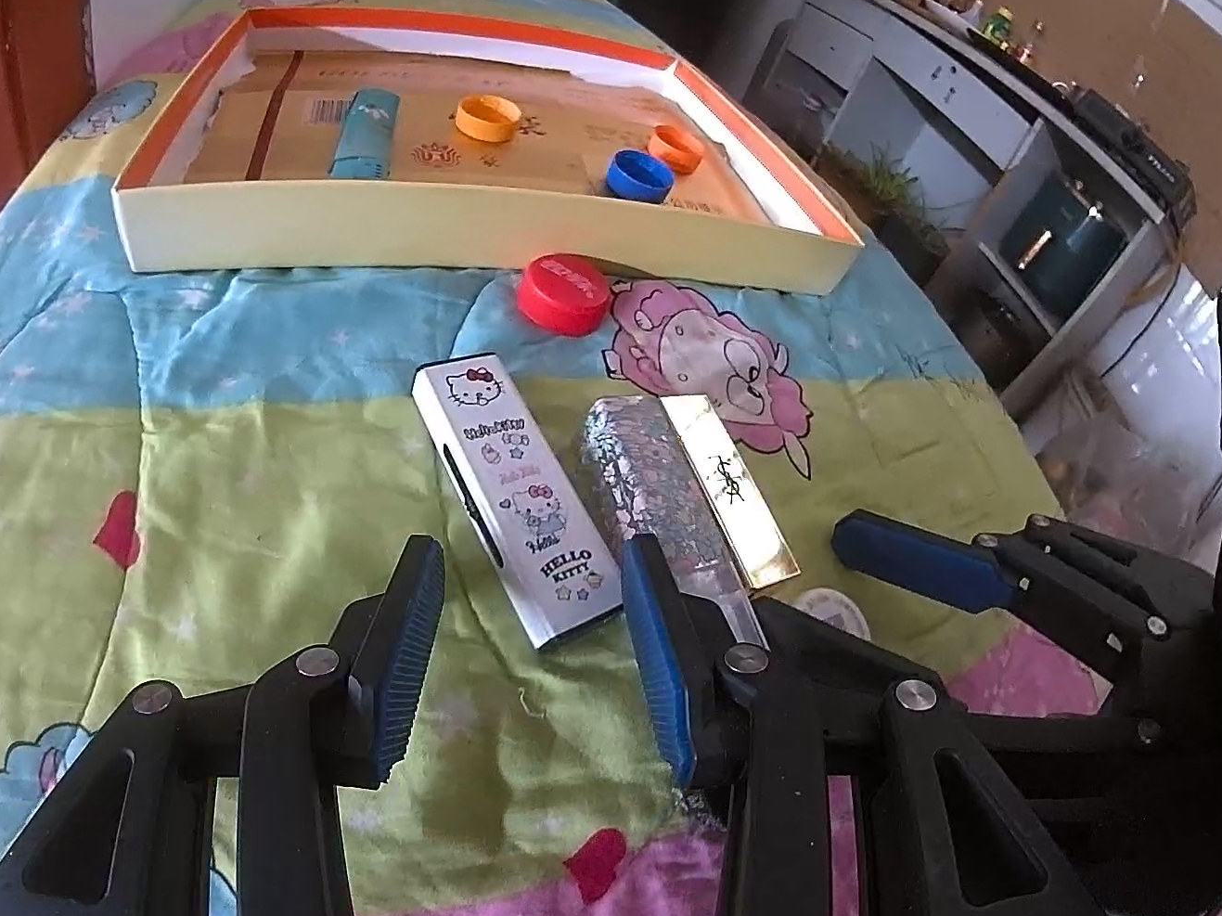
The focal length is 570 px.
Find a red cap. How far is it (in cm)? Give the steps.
Location: (562, 294)
Endpoints: (520, 280), (609, 308)
Span in pixels = sqrt((609 - 520)^2 + (308 - 280)^2) = 93 px
Physical span ≈ 3.0 cm
Distance from the camera = focal length * physical span / span in pixels = 570 * 3.0 / 93 = 18.4 cm
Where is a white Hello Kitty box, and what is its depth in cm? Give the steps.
Location: (516, 492)
Endpoints: (469, 514), (563, 468)
Span in pixels = sqrt((563 - 469)^2 + (514 - 468)^2) = 105 px
Physical span ≈ 2.6 cm
Distance from the camera = focal length * physical span / span in pixels = 570 * 2.6 / 105 = 14.1 cm
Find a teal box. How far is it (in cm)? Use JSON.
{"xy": [363, 135], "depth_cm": 20.9}
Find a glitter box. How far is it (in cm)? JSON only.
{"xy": [646, 483], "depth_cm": 13.5}
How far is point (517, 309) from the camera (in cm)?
18.7
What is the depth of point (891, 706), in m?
0.062
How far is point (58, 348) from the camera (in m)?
0.131
